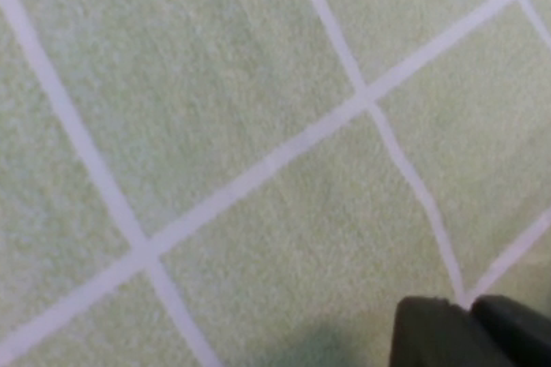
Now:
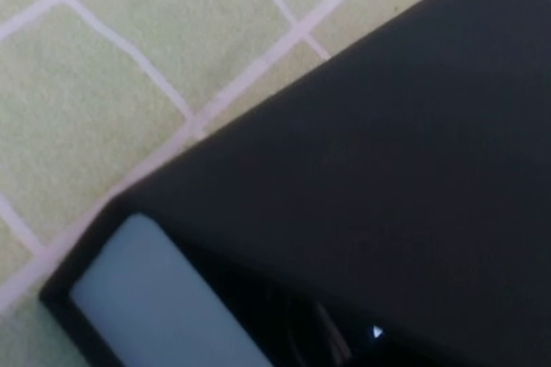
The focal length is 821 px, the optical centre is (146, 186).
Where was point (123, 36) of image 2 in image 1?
[419, 171]
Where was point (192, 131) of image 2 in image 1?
hidden
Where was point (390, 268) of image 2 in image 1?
out of view
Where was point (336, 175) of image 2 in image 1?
out of view
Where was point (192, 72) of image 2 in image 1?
[477, 232]
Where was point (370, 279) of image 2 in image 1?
out of view
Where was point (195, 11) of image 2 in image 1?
[499, 139]
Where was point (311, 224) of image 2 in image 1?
out of view
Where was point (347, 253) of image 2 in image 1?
out of view
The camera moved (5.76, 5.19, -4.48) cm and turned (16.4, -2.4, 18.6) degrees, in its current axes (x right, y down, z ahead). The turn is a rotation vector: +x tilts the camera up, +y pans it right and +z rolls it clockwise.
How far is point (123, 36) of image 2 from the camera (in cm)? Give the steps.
Match in image 1: (419, 171)
Lens distortion: small
Without the rotation = (419, 171) rotated by (-16.4, 2.4, -18.6) degrees = (482, 311)
Shift in x = 482 - 123 = 359 px
Pixels from centre = 482 - 146 = 336 px
Depth = (focal length * move right - pixels from centre * move ahead) / shift = (821 * 5.76 - 336 * (-4.48)) / 359 = (4728.96 - (-1505.28)) / 359 = 6234.24 / 359 = 17.4 cm
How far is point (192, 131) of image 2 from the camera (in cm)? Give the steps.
Match in image 1: hidden, so can't triangulate
Depth ≈ 17.0 cm
